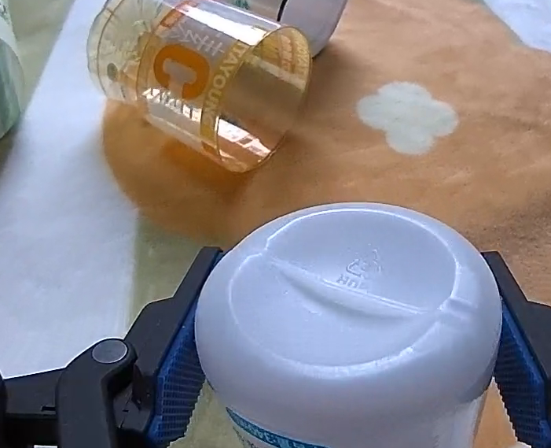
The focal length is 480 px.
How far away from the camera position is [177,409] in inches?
3.42

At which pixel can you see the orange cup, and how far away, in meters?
[201, 81], 0.158 meters

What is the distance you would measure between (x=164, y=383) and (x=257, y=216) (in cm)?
10.5

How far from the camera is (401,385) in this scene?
0.075 metres

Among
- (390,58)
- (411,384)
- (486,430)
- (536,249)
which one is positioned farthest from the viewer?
(390,58)

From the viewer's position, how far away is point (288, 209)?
0.183 metres

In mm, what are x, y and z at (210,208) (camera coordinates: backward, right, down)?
(-183, -25, -6)

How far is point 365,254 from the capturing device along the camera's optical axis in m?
0.095

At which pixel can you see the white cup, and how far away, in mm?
(344,357), 79 mm

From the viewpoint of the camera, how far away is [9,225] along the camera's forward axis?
17.5cm

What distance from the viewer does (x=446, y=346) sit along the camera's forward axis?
0.078m

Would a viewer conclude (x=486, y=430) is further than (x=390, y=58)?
No

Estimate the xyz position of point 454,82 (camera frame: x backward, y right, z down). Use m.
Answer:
(-0.227, 0.090, -0.071)

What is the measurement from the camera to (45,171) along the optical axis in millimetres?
191

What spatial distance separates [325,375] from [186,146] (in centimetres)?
14.3

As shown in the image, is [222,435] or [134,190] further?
[134,190]

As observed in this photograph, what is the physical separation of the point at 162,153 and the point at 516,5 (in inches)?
9.84

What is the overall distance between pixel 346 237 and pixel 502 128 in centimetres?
14.6

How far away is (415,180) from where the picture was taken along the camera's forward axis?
190mm
